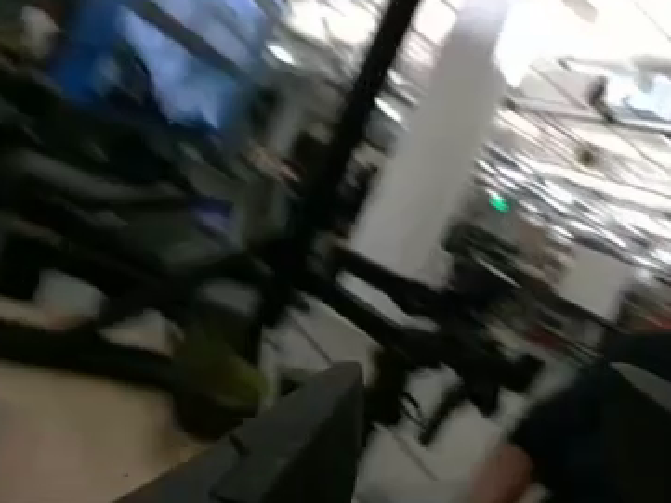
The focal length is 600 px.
what is distance of the point at x=38, y=489 to the camera
I need it in m. 0.482
what is distance of the point at x=413, y=136 to the camera
I need it in m. 3.591
what is distance of the point at x=662, y=427 to the camera
I need it in m. 0.077
what is distance of the point at x=376, y=227 to the camera
I need it in m. 3.685
